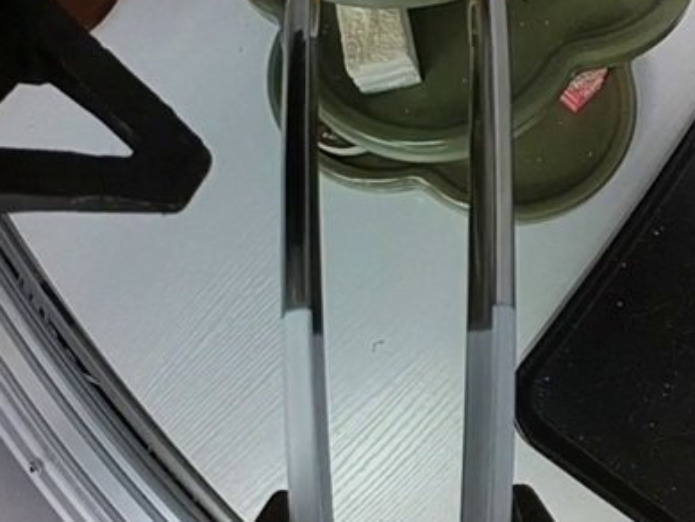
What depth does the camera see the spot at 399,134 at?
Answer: 0.259 m.
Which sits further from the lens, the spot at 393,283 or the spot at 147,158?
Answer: The spot at 393,283.
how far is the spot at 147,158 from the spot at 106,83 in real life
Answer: 0.024 m.
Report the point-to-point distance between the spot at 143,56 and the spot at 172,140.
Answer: 0.379 m.
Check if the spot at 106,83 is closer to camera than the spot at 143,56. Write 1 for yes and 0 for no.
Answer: 1
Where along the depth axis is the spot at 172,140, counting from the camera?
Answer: 0.118 m.
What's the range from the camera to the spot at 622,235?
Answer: 0.348 m.
